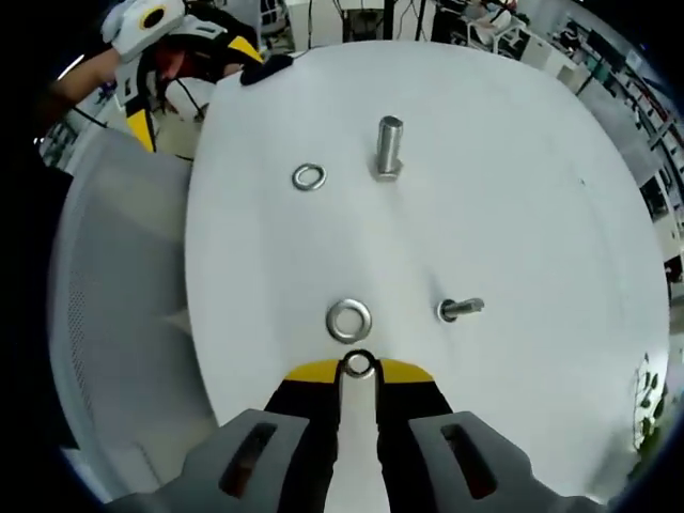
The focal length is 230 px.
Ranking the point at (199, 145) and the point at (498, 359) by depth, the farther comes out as the point at (199, 145).
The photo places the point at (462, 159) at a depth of 8.4 inches.
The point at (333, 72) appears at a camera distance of 11.0 inches.
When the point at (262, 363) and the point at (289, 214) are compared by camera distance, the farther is the point at (289, 214).
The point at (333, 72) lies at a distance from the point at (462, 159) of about 10.3 inches.
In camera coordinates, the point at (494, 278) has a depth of 6.9 inches.
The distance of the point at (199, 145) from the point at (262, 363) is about 12.1 inches.
